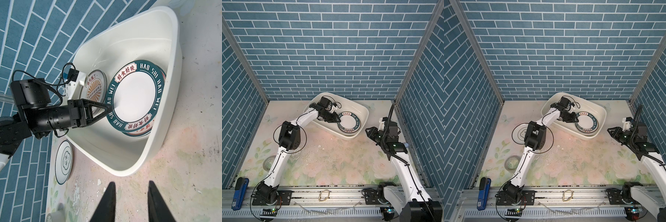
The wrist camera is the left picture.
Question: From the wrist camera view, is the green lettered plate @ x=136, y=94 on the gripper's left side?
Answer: No

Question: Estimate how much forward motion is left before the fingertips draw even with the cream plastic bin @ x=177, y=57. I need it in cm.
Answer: ~16.7 cm

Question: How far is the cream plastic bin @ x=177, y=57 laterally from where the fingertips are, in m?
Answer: Right 0.084 m

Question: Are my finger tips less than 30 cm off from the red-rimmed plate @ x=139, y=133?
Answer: Yes

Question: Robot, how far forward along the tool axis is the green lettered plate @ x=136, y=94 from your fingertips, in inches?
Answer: ~10.5 in

